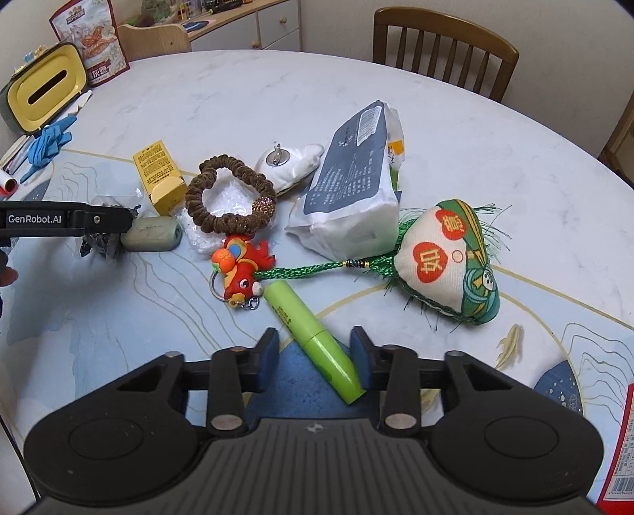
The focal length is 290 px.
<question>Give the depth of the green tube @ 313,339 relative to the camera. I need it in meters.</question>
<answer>Maybe 0.155 m.</answer>
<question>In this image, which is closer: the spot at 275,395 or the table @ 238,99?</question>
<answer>The spot at 275,395 is in front.</answer>
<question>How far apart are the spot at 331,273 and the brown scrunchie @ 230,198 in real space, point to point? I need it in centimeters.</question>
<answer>They're about 8.7 cm apart.</answer>
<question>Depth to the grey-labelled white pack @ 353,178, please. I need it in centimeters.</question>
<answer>16.9 cm from the camera.</answer>
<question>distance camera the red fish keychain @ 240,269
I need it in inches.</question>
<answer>Estimated at 7.0 in.</answer>
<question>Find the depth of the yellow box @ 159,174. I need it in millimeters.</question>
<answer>That's 204 mm.</answer>
